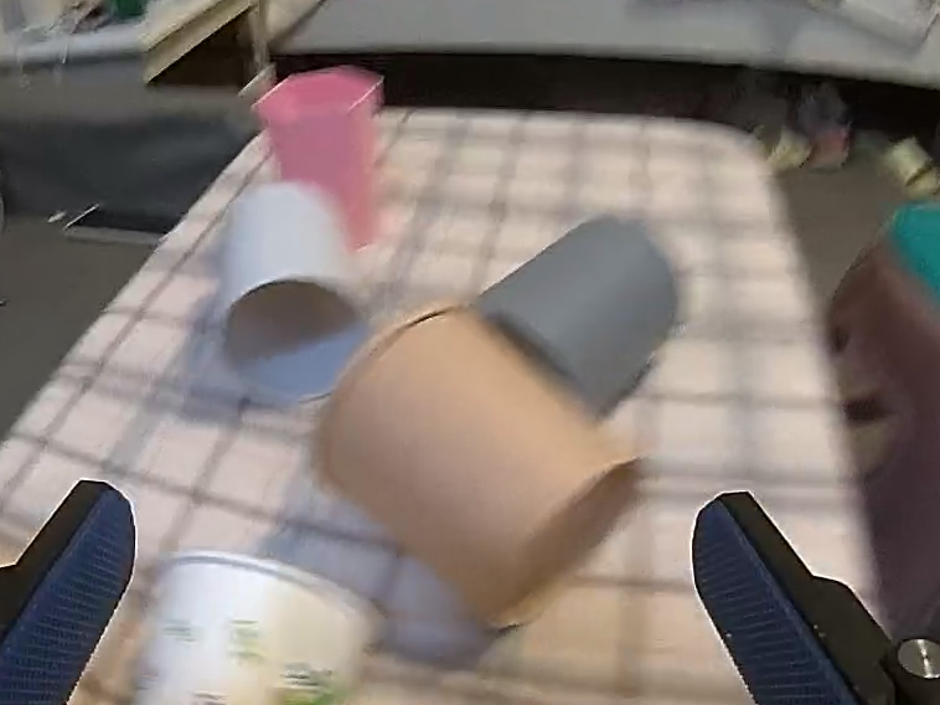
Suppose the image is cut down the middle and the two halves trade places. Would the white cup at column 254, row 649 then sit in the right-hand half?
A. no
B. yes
B
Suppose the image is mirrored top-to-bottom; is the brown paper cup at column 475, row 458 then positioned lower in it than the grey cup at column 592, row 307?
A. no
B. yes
A
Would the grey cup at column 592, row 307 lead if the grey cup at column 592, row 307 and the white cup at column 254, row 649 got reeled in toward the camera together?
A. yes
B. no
B
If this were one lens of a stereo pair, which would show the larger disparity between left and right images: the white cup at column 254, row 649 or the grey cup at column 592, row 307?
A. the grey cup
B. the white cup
B
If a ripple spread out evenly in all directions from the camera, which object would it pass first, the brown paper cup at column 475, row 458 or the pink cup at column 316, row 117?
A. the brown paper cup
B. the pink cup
A
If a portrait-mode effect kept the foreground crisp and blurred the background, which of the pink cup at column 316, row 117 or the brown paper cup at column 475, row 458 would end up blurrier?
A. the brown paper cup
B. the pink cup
B
